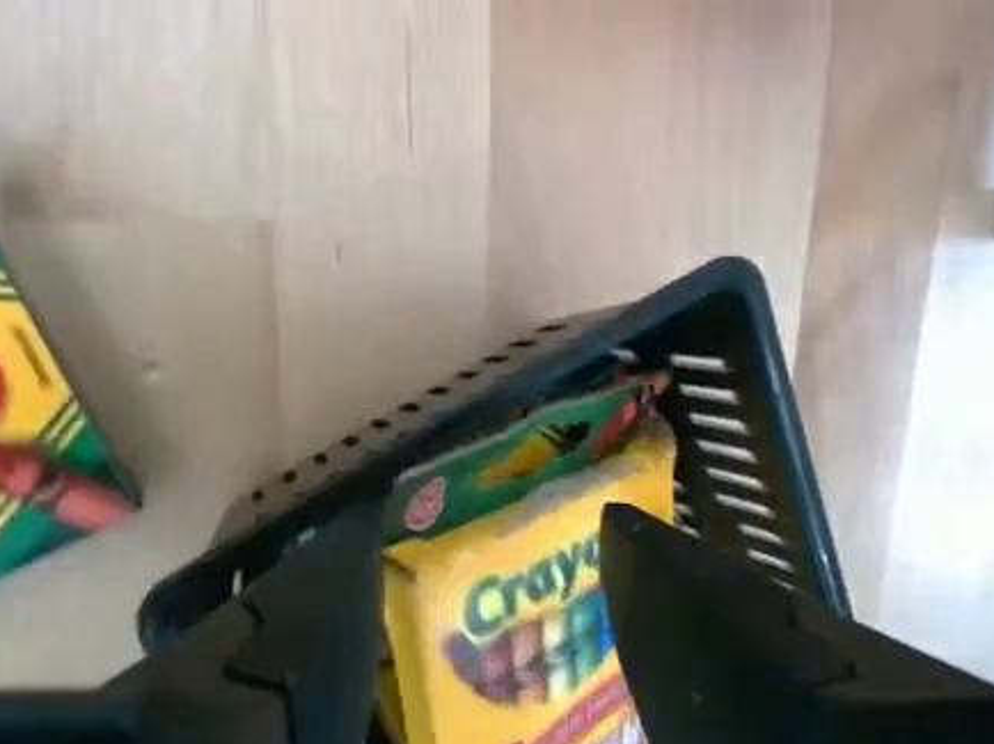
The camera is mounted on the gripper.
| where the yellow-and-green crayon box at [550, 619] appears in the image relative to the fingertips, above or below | below |
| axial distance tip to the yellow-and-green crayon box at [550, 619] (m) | 0.016 |
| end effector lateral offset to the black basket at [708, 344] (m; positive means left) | -0.040 |
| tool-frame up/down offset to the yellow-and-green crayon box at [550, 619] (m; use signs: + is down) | 0.027 |
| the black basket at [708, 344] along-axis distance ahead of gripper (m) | 0.035 |
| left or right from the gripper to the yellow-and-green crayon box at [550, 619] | right |
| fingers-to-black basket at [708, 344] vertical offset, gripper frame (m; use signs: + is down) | -0.019 |
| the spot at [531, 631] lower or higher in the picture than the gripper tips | lower |
